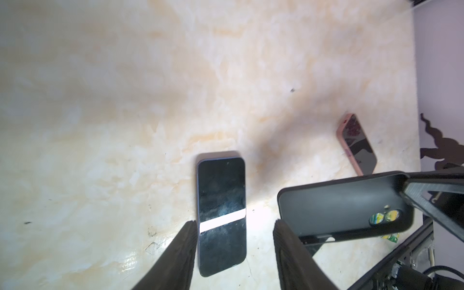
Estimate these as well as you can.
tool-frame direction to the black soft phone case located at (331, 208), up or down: down
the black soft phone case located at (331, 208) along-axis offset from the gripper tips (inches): 3.1
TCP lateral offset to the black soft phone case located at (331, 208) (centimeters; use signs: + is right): 12.0
